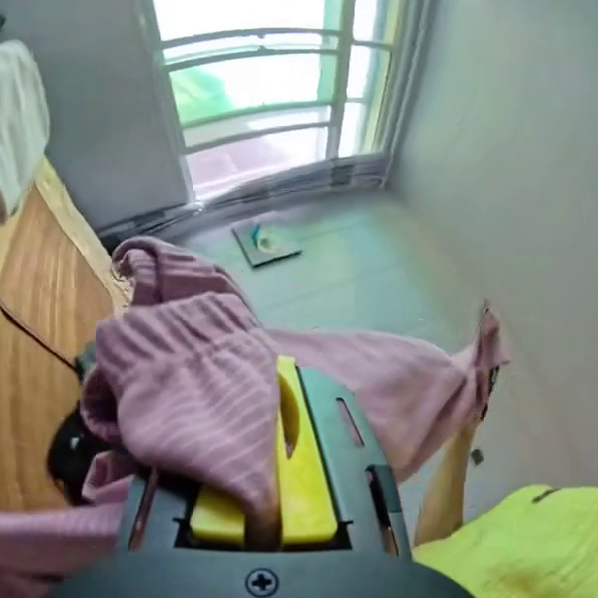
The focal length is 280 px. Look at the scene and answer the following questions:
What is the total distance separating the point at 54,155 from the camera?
1714 mm

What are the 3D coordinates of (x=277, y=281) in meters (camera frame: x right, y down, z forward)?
(-0.210, -0.176, 2.789)

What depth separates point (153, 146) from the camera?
224.8 cm

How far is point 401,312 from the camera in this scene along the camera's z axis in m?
2.62

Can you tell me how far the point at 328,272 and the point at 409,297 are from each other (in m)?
0.84

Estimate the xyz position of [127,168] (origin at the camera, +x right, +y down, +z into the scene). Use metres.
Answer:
(-1.528, -1.304, 2.254)

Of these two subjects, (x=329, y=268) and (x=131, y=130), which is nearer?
(x=131, y=130)

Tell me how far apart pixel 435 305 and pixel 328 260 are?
3.858 ft

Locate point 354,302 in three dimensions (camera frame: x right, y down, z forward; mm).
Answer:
(516, 23, 2670)

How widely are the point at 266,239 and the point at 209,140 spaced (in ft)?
3.98

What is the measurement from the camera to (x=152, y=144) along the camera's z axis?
222.9cm

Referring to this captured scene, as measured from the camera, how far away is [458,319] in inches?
102.69

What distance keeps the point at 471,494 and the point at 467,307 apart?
1.79 m

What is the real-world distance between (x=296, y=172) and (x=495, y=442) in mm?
3375

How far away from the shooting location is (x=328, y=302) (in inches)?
104.54

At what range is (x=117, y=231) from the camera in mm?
2592

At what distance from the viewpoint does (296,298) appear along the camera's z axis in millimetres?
2671

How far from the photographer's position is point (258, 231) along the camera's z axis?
3.19m

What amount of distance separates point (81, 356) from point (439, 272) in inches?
127.11
